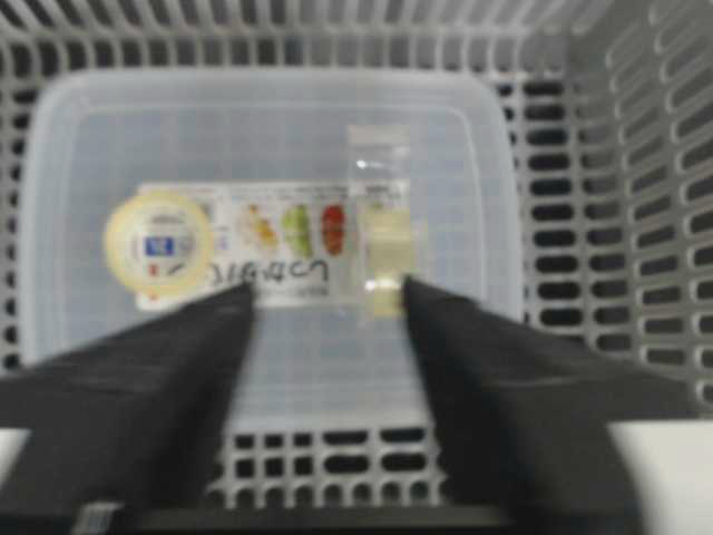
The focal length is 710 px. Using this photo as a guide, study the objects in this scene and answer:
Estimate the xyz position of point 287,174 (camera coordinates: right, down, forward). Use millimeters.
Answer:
(-24, -38, 306)

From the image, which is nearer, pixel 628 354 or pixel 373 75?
pixel 373 75

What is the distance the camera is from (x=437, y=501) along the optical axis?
369 mm

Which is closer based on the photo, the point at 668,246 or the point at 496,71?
the point at 668,246

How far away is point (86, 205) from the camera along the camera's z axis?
0.300m

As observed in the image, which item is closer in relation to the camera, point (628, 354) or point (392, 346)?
point (392, 346)

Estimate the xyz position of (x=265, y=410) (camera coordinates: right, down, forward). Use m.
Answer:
(-0.033, 0.062, 0.298)

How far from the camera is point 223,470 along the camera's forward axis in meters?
0.364

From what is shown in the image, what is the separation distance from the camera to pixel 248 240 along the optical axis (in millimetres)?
299

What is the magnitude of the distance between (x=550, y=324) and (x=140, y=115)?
9.30 inches

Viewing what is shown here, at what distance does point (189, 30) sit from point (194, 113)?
0.323 feet

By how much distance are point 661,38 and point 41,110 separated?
29.0cm

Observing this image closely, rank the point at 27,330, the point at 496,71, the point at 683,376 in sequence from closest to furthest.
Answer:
the point at 27,330
the point at 683,376
the point at 496,71

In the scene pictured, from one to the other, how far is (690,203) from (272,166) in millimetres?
193

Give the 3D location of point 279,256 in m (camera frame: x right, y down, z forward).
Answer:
(-0.027, -0.003, 0.299)

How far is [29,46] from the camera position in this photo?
1.270ft

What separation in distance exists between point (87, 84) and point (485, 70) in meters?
0.218

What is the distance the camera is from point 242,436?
36.5 centimetres

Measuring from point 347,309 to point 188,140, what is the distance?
0.100 metres

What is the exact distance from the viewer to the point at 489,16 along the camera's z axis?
0.383 m

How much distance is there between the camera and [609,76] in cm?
38.7

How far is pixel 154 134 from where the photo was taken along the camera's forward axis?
30.6cm

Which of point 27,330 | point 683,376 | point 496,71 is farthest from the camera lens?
point 496,71
